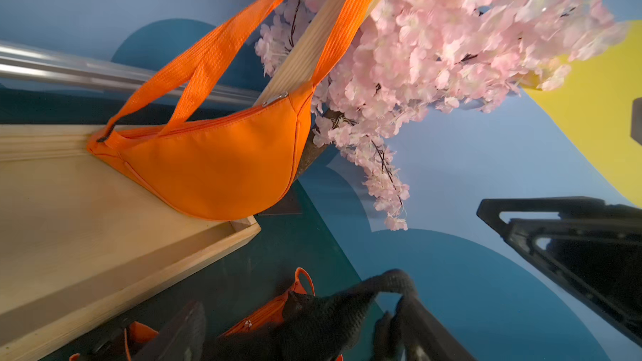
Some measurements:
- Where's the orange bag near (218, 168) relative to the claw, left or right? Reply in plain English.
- In the photo, the orange bag near (218, 168) is found to the left of the gripper.
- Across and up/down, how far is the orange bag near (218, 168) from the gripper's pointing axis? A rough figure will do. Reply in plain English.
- Aligning the claw with the orange bag near (218, 168) in gripper coordinates takes 5 in left and 3 in down.
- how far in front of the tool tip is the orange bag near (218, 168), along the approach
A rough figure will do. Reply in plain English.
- The orange bag near (218, 168) lies ahead of the gripper tips, along the gripper axis, by 9 in.
